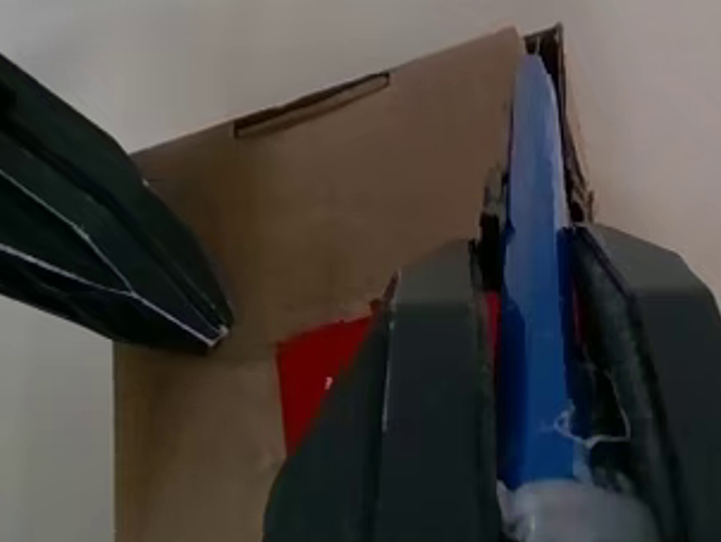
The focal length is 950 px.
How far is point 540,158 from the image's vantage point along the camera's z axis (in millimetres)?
102

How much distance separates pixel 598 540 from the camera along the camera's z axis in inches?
2.39

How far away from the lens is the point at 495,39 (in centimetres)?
15.4

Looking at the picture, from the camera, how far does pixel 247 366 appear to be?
0.15 meters

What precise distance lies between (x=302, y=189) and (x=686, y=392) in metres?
0.10

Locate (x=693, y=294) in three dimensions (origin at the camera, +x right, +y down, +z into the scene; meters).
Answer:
(0.026, 0.002, 0.073)

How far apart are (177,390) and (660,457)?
10.6 cm

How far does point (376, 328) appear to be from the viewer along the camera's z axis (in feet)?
0.25

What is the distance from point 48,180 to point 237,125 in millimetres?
37

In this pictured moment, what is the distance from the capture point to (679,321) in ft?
0.23

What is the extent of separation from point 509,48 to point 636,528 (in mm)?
105

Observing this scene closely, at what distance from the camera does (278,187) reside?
0.534ft

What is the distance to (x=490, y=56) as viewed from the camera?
152mm

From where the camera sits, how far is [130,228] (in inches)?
5.89

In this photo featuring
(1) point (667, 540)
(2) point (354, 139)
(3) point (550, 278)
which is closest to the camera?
(1) point (667, 540)

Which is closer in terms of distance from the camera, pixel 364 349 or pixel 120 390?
pixel 364 349

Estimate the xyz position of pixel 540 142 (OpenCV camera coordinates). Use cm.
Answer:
(2.0, -1.5, 10.5)

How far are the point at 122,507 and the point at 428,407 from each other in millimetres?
102

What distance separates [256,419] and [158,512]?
2.1 centimetres

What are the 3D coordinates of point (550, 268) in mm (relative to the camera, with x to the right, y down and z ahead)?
(17, 0, 83)

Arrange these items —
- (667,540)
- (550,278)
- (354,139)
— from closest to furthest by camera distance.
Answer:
(667,540) → (550,278) → (354,139)

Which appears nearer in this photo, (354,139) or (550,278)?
(550,278)
